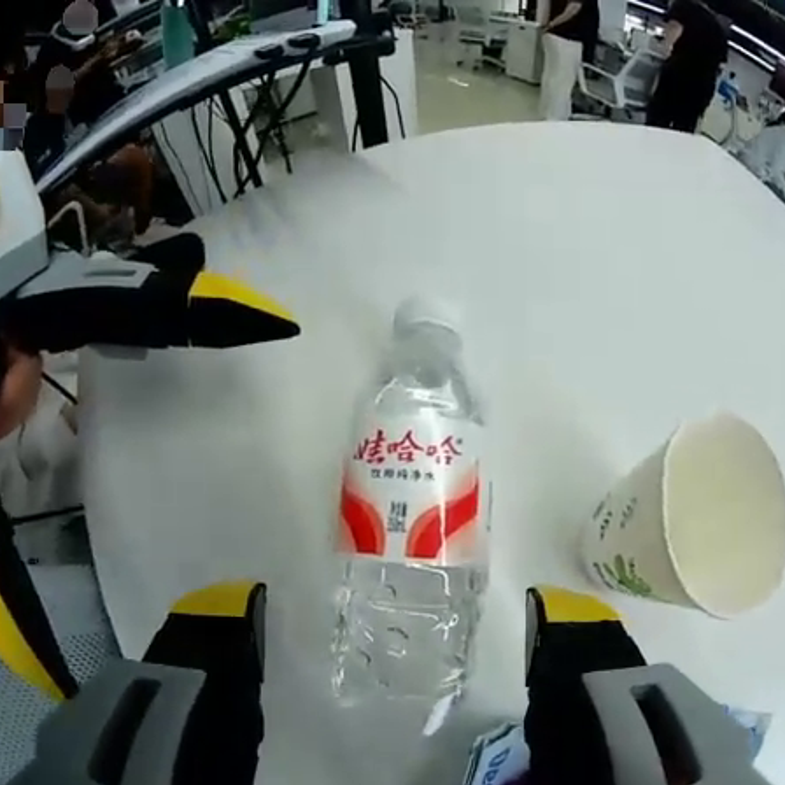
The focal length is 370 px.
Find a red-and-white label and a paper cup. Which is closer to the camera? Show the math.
Red-and-white label: pixel (414, 486), depth ≈ 11.3 cm
Paper cup: pixel (691, 533), depth ≈ 7.8 cm
Comparison: 7.8 < 11.3
Closer: paper cup
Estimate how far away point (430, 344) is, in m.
0.15
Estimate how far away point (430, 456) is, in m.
0.12
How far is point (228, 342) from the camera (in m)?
0.14
